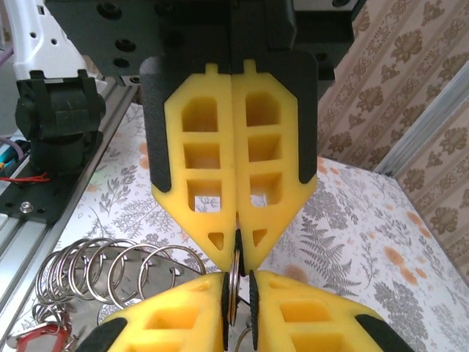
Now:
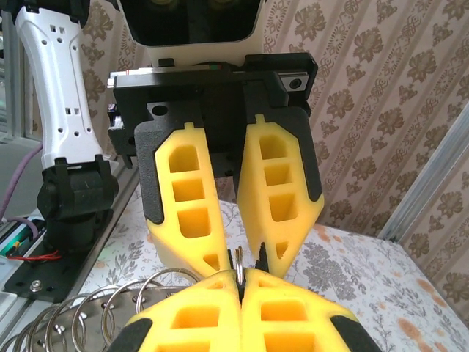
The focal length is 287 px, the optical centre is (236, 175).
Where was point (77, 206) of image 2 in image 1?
[60, 125]
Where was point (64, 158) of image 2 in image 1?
[41, 72]
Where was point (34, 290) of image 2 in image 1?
[24, 211]
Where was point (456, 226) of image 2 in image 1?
[455, 162]
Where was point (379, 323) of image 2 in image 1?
[367, 250]
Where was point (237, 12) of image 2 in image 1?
moved
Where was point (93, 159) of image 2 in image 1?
[76, 75]
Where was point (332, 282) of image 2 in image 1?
[326, 212]
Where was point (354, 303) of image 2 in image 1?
[345, 233]
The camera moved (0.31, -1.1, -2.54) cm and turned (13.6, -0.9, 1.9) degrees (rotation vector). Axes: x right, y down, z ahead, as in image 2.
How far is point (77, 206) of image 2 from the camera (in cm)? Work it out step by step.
In image 1: (60, 125)
Lens distortion: small
Without the rotation = (60, 125) rotated by (-13.6, 0.9, -1.9) degrees = (68, 199)
Shift in x = 68 - 77 = -9 px, too small to triangulate
Estimated depth: about 35.8 cm
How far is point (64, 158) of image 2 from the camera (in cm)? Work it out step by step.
In image 1: (41, 72)
Lens distortion: small
Without the rotation = (41, 72) rotated by (-13.6, 0.9, -1.9) degrees = (55, 151)
Shift in x = 55 - 64 = -9 px, too small to triangulate
Estimated depth: about 35.2 cm
